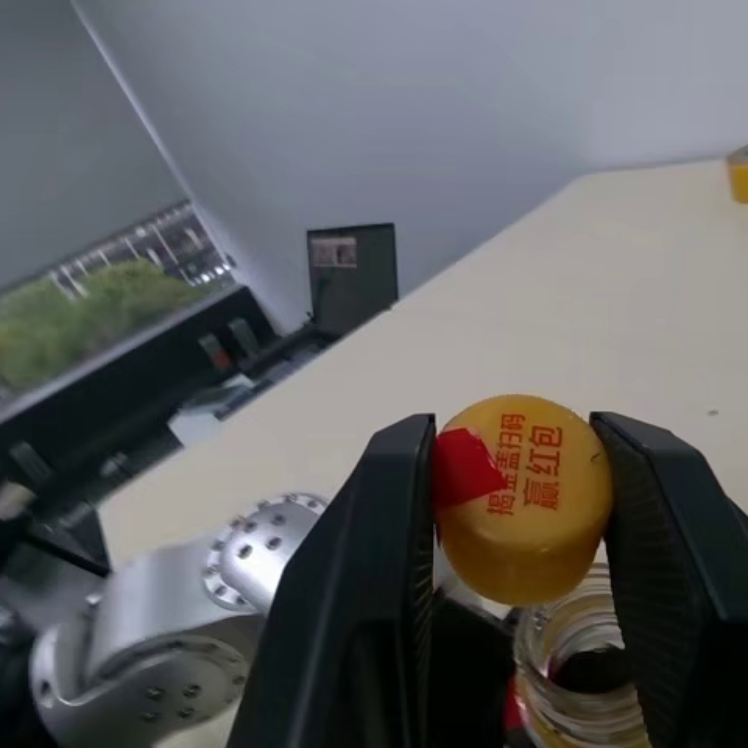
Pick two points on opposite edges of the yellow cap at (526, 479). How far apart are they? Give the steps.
Actual size ≈ 3.1 cm
Opposite edges: (515, 604), (534, 396)
Size in pixels = √((534 − 515)² + (604 − 396)²) = 209 px
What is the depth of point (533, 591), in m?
0.087
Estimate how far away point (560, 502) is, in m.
0.083
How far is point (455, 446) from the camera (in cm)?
8.9
